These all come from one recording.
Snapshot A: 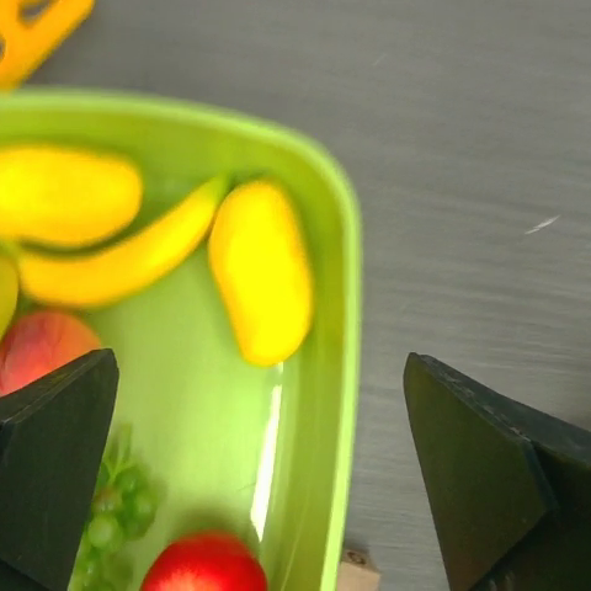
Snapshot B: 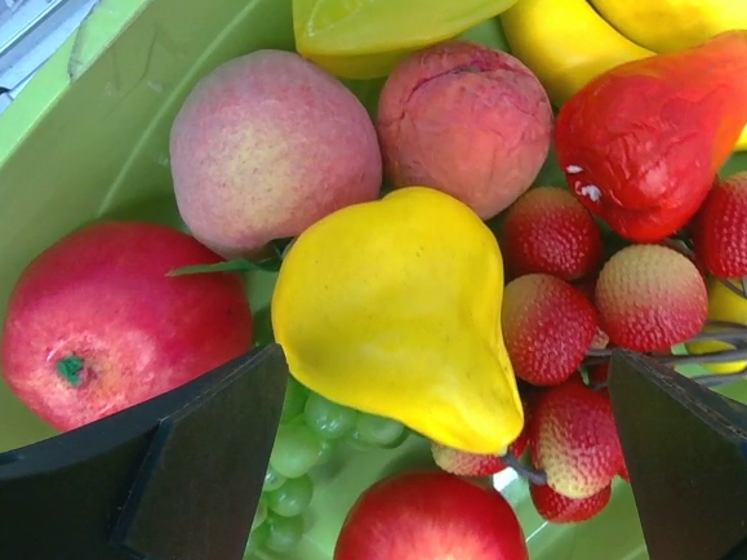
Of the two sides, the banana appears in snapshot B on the right.
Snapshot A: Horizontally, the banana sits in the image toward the left.
